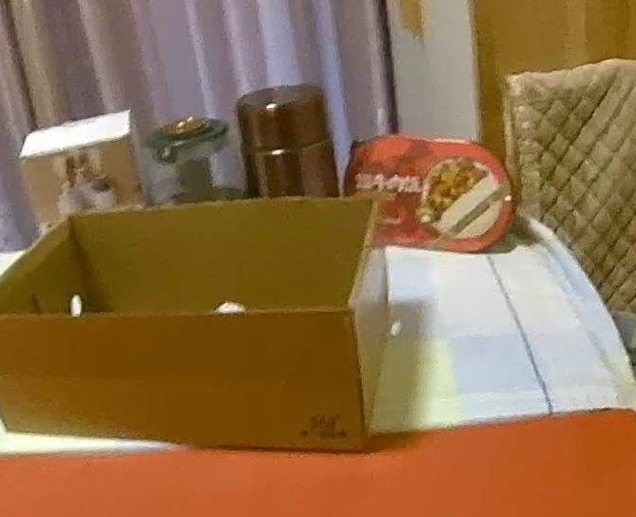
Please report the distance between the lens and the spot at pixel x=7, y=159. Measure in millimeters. 1742
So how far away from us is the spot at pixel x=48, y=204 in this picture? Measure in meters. 0.801
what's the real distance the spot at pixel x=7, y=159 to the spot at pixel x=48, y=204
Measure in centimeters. 108.3
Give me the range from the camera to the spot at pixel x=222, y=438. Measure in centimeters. 55.4
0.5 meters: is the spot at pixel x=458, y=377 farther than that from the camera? Yes.
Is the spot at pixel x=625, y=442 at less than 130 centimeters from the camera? Yes.
